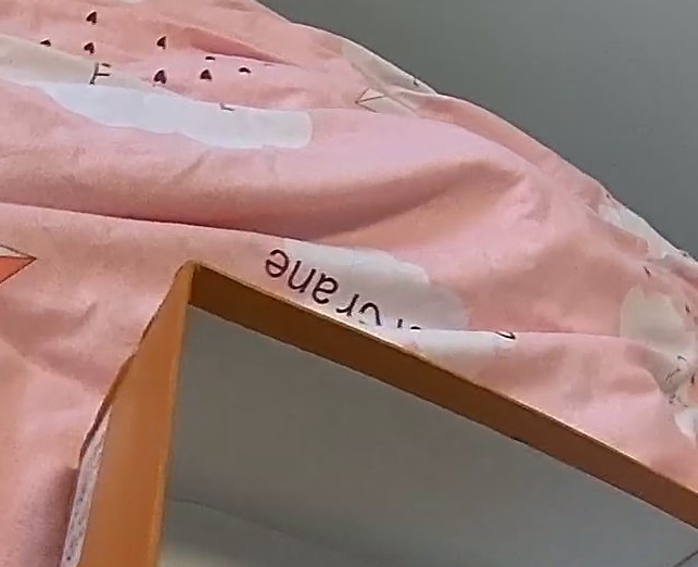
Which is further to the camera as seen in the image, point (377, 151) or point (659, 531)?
point (377, 151)

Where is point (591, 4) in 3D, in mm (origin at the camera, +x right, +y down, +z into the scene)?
(622, -710, 1893)

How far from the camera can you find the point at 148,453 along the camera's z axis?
196 millimetres

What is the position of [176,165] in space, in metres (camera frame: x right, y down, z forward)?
(-0.091, -0.066, 0.432)

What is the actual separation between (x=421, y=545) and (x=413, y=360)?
0.110 meters

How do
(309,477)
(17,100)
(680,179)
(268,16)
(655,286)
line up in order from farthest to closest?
1. (680,179)
2. (268,16)
3. (655,286)
4. (17,100)
5. (309,477)

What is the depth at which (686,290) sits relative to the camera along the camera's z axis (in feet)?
3.784

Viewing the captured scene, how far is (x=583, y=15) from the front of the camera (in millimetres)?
1908

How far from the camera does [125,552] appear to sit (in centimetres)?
17.9

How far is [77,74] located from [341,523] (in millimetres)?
334

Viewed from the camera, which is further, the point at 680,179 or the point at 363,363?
the point at 680,179

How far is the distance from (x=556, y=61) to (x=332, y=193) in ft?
5.387

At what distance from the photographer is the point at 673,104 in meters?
1.995

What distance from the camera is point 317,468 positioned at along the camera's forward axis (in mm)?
317

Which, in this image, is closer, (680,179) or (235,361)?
(235,361)

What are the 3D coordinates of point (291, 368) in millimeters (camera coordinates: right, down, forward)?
(-20, 30, 286)

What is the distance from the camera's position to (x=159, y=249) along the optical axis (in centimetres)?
40.6

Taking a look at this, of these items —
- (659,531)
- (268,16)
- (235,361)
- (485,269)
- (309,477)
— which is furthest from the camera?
(268,16)

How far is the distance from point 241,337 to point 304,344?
0.072 feet

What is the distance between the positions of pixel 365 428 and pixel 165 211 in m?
0.181

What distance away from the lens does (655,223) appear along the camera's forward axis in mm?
2146

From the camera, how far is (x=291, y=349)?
0.921ft

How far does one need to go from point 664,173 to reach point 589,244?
162.1 centimetres
